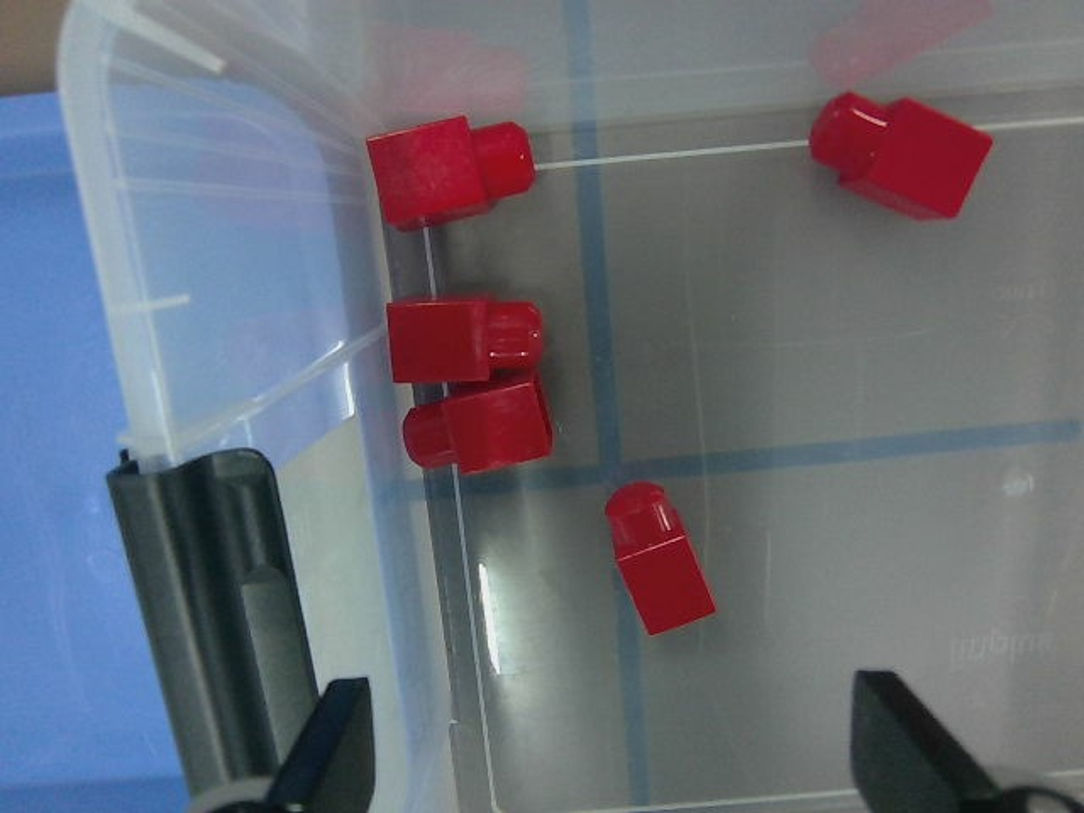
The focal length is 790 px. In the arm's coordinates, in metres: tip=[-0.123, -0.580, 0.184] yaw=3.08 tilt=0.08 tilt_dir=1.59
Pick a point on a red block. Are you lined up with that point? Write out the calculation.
Red block: pixel (656, 559)
Going straight down, the gripper lands at: (574, 456)
Gap right in the image ~ 0.031 m
Gap up in the image ~ -0.034 m
Image right, in the arm's axes = (cos(yaw), sin(yaw)) = (cos(3.08), sin(3.08)) = (-0.998, 0.062)
Image up, in the arm's axes = (-sin(yaw), cos(yaw)) = (-0.062, -0.998)
Move = gap right * image right + gap up * image up = 0.031 * (-0.998, 0.062) + (-0.034) * (-0.062, -0.998) = (-0.029, 0.036) m
Target = tip + move = (-0.123, -0.580) + (-0.029, 0.036) = (-0.152, -0.544) m
Length of the move = sqrt((-0.029)**2 + 0.036**2) = 0.046 m
Lined up (within 0.02 m)? 0.046 >= 0.02, so no
